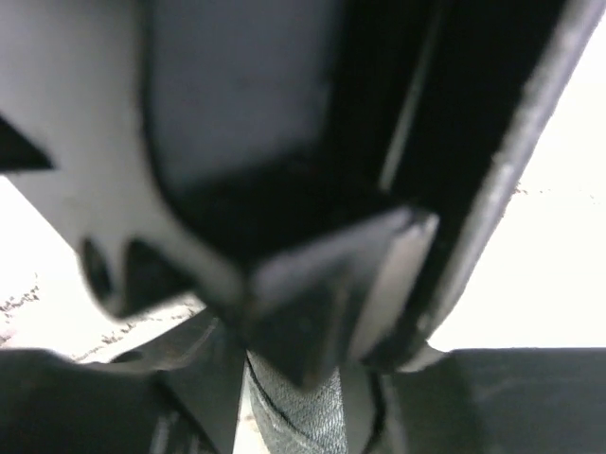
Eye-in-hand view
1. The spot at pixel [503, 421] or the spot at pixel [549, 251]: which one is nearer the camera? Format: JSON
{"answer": "spot at pixel [503, 421]"}
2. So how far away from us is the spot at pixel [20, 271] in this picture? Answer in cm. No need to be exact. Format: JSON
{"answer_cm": 13}
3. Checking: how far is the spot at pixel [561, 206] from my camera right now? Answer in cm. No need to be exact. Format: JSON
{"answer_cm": 24}
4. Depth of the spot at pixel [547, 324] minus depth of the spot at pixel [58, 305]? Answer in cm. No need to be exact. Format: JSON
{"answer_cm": 14}
